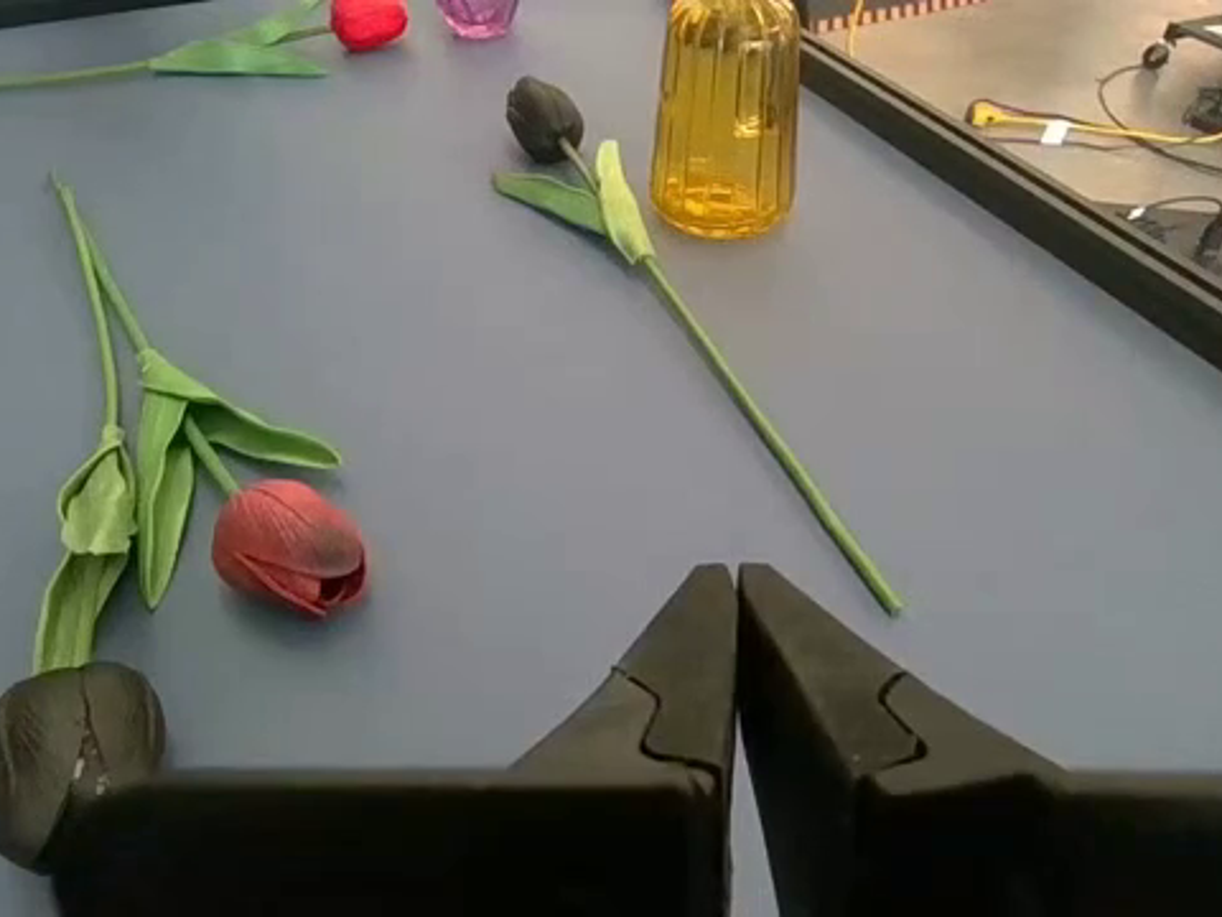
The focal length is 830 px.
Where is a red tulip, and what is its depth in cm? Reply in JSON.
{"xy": [286, 546], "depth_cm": 22.4}
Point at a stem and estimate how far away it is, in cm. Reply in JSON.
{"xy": [808, 487], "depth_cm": 26.8}
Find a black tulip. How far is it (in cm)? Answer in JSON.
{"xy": [72, 729], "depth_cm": 18.5}
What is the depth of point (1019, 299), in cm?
34.4
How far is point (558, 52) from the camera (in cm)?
52.0
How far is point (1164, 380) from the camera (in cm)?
30.9
